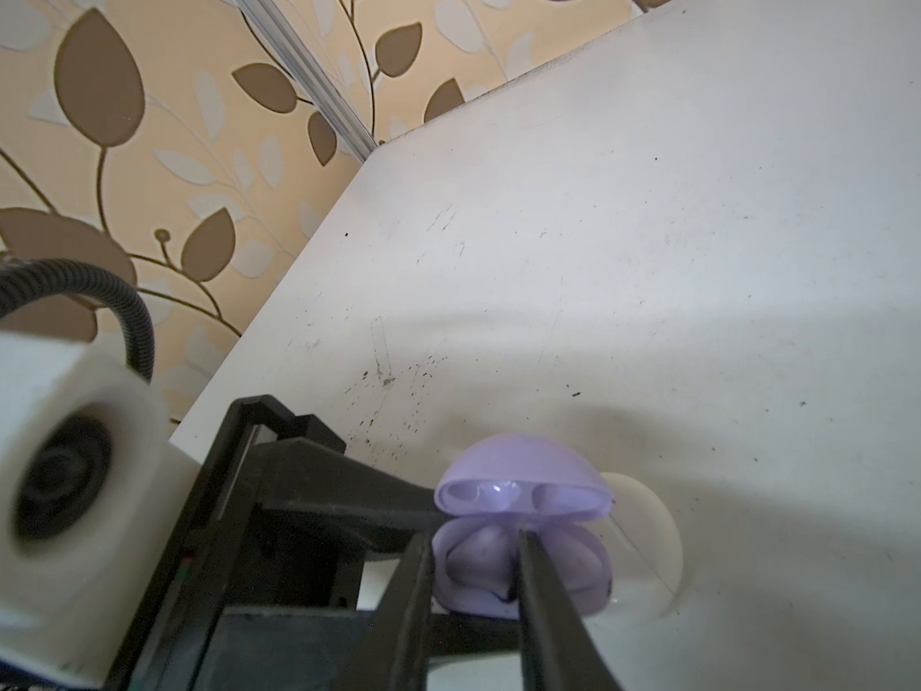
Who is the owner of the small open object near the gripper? The photo cannot show that.
Does the lavender charging case located at [571, 568] appear on the right-hand side relative to the gripper? (Y/N) Y
The point located at [649, 539] — how far ahead of the fingertips along the approach axis in meters? A rough figure will do. ~0.04 m
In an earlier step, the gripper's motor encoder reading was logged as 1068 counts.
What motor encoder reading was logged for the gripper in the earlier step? The logged motor encoder reading was 1068 counts.
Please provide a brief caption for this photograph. Black gripper at an open lavender case
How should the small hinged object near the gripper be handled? Gently, without straining its hinge.
is the point located at [649, 539] more right than the gripper fingers
(Y/N) Y
